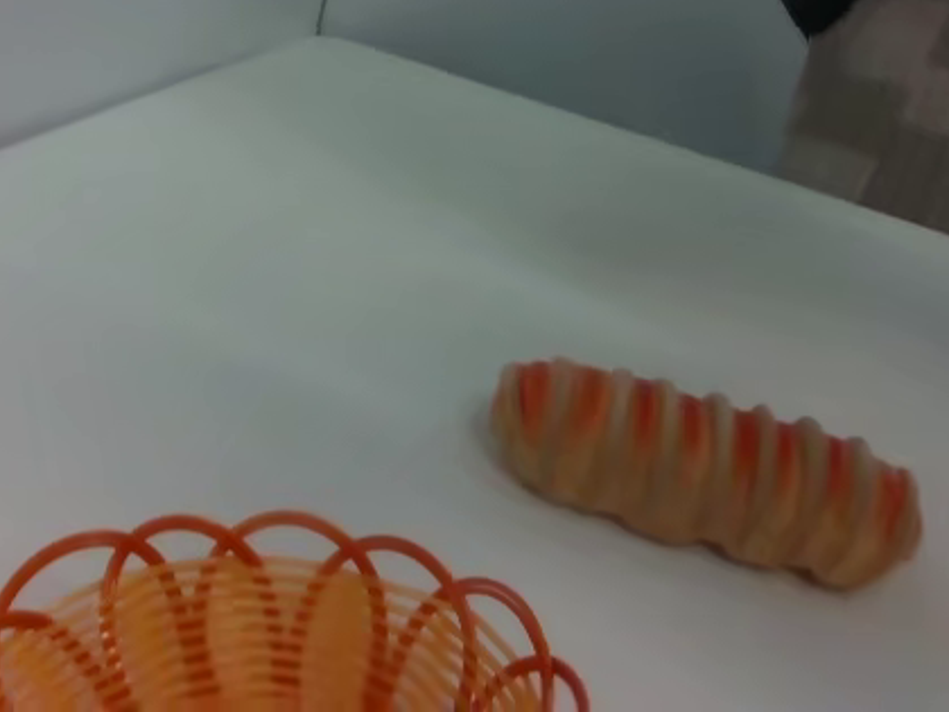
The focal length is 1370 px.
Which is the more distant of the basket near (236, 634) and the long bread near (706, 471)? I think the long bread.
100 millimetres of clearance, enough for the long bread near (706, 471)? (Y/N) Y
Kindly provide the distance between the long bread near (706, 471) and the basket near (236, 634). Approximately 177 millimetres.
